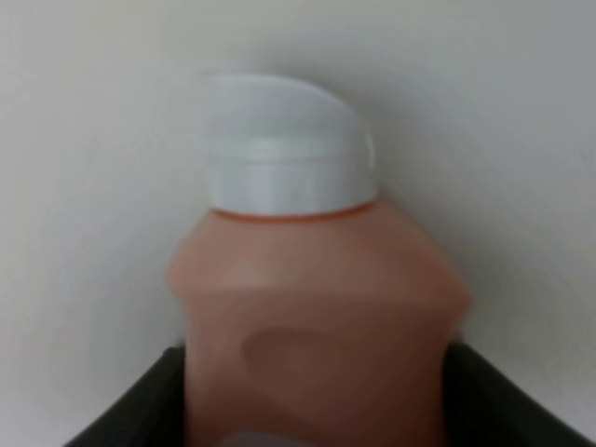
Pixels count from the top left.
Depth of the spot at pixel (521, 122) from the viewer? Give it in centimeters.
around 12.9 centimeters
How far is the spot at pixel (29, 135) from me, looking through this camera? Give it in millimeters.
around 131 millimeters
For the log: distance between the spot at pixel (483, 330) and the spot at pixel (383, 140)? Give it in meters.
around 0.055 meters
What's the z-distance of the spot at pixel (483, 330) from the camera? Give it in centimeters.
around 14.3 centimeters
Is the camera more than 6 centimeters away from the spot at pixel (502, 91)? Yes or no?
yes
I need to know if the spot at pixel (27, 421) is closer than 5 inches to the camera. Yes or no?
no
